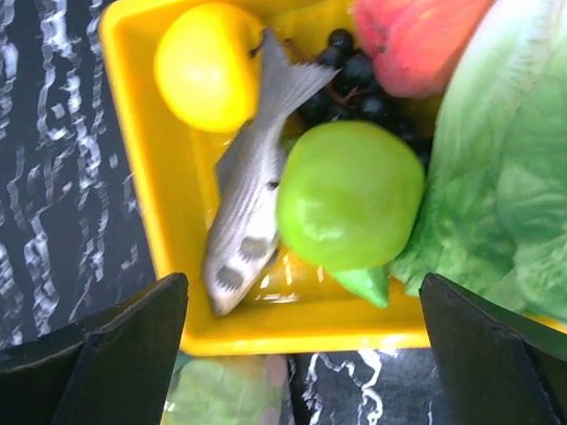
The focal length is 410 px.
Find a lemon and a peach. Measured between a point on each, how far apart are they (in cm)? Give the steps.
Lemon: at (208, 66), depth ≈ 23.8 cm
Peach: at (421, 21), depth ≈ 20.9 cm
Difference across the image ≈ 11.7 cm
Depth difference = 23.8 − 20.9 = 2.9 cm
Distance = √(difference across the image² + depth difference²) = √(11.7² + 2.9²) = 12.1 cm
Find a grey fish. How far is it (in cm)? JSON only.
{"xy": [250, 198], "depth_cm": 26.1}
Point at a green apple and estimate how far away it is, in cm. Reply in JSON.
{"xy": [349, 193], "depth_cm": 18.8}
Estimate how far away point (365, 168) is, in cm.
19.1
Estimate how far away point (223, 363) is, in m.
0.294
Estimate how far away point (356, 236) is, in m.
0.192
